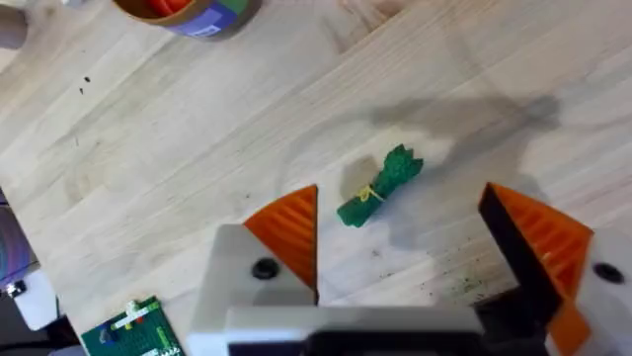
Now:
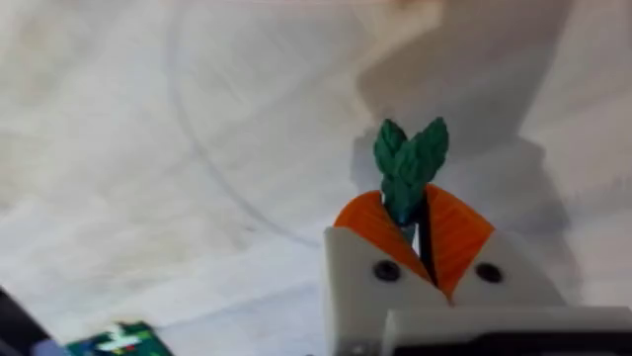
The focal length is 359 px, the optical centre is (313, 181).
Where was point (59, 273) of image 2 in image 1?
[97, 255]
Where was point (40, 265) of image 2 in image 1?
[84, 249]
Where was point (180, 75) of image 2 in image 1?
[213, 90]
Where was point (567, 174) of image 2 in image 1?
[438, 135]
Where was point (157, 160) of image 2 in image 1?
[190, 149]
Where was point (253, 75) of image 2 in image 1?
[255, 87]
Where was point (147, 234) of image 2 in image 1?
[173, 210]
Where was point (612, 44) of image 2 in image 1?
[442, 57]
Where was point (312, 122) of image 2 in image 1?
[288, 114]
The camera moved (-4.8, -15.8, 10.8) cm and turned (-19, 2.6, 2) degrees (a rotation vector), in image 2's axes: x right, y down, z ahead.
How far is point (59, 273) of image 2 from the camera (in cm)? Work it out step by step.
Same point in image 1: (97, 255)
Lens distortion: small
Corrected for the turn = (97, 255) rotated by (19, -2.6, -2) degrees = (79, 143)
Disparity in y = 143 − 273 = -130 px
Pixels from centre = 143 − 181 = -38 px
Depth = (focal length × move down − pixels from centre × move ahead) ÷ disparity = (359 × (-15.8) − (-38) × 10.8) ÷ (-130) = (-5672.2 − (-410.4)) ÷ (-130) = -5261.8 ÷ (-130) = 40.5 cm
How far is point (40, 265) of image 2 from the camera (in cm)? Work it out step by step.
Same point in image 1: (84, 249)
Lens distortion: small
Corrected for the turn = (84, 249) rotated by (19, -2.6, -2) degrees = (64, 137)
Disparity in y = 137 − 265 = -128 px
Pixels from centre = 137 − 181 = -44 px
Depth = (focal length × move down − pixels from centre × move ahead) ÷ disparity = (359 × (-15.8) − (-44) × 10.8) ÷ (-128) = (-5672.2 − (-475.2)) ÷ (-128) = -5197 ÷ (-128) = 40.6 cm
